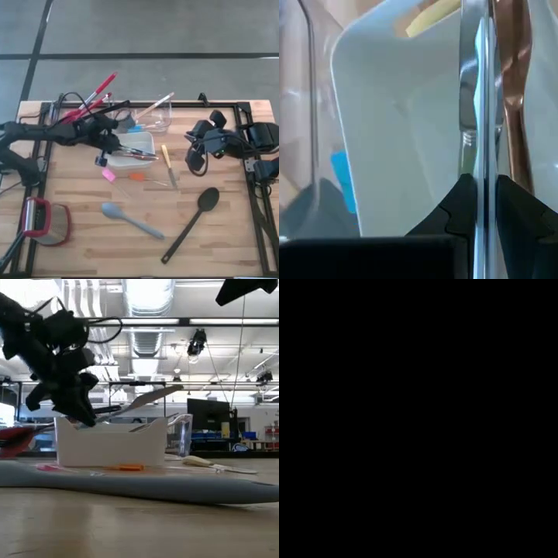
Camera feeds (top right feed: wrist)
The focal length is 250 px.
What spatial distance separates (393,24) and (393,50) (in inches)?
0.76

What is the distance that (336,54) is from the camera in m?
0.171

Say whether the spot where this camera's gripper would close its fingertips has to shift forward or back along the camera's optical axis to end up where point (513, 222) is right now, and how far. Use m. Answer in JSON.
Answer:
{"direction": "back", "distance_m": 0.035}

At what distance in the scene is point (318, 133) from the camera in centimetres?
28.2

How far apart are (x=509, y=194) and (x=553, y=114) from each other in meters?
0.118

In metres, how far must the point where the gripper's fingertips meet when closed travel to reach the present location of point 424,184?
0.097

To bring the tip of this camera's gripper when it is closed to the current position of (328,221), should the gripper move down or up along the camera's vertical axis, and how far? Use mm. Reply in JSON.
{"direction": "down", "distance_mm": 42}

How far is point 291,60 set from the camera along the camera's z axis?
1.147ft

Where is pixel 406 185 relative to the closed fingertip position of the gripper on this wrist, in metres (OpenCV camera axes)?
(-0.037, 0.014, 0.086)

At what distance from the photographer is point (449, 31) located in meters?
0.182

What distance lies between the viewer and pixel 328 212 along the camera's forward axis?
0.204 m

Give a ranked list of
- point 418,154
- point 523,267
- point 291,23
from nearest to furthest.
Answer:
point 523,267, point 418,154, point 291,23

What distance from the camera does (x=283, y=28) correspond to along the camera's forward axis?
1.261ft

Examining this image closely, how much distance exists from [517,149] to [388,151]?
9.3 centimetres

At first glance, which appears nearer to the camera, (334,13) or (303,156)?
(303,156)

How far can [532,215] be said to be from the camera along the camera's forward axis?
0.065 meters

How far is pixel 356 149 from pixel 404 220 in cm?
5.8

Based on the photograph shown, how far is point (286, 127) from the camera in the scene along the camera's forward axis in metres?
0.310

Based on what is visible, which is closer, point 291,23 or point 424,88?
point 424,88

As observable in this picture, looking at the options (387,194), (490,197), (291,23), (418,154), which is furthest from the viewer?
(291,23)

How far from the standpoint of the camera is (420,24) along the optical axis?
0.801ft

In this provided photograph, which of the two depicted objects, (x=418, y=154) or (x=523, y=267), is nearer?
(x=523, y=267)

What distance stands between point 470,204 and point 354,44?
0.469ft

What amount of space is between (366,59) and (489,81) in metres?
0.110

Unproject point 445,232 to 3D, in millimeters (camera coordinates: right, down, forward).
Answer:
(7, 22, 60)

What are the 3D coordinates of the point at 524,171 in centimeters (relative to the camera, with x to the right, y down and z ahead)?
(7.0, 2.1, 15.7)

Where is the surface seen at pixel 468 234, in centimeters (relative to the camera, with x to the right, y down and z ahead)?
(1.2, 2.3, 5.9)
